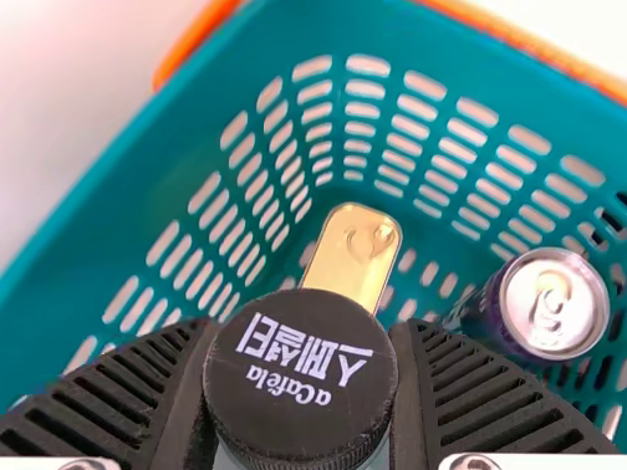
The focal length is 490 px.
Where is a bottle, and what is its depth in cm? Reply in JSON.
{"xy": [300, 376], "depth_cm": 9.8}
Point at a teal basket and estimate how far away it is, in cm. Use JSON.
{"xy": [316, 102], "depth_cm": 30.0}
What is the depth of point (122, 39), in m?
0.298
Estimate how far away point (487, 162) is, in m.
0.309
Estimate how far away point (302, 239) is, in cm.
39.5
